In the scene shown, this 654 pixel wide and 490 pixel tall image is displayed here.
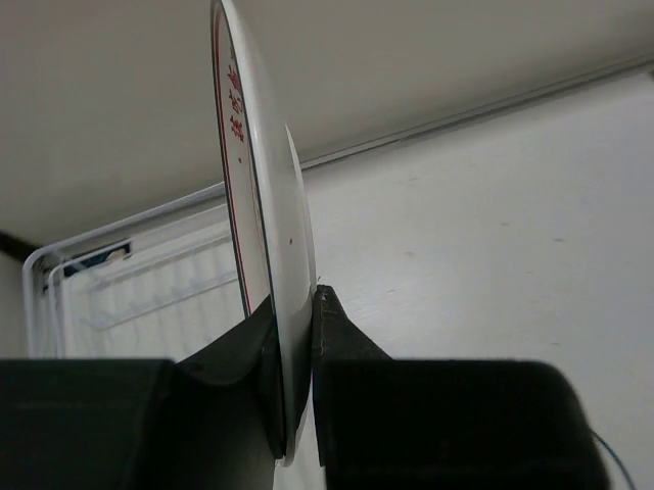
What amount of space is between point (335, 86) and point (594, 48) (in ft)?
1.361

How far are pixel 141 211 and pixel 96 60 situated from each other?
274mm

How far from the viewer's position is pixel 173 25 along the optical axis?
0.380 metres

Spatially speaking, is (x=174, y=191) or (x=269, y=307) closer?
(x=269, y=307)

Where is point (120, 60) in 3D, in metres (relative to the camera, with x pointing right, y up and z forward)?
(-0.199, 0.188, 0.396)

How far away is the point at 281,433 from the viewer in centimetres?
9.7

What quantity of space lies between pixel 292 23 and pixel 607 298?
20.20 inches

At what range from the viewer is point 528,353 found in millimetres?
503

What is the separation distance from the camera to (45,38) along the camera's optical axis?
35.6cm

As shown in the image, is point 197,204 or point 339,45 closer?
point 339,45

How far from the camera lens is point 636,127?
0.602 m

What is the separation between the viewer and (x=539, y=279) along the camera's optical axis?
0.535 meters

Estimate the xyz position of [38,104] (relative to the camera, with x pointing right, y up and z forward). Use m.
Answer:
(-0.292, 0.150, 0.412)

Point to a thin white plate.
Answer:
(255, 194)

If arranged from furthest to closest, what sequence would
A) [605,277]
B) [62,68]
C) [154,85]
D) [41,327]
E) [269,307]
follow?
[41,327], [605,277], [154,85], [62,68], [269,307]

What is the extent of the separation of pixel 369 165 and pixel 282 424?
22.02 inches

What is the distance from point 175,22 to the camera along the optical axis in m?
0.378

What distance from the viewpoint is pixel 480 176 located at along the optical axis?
0.598 metres
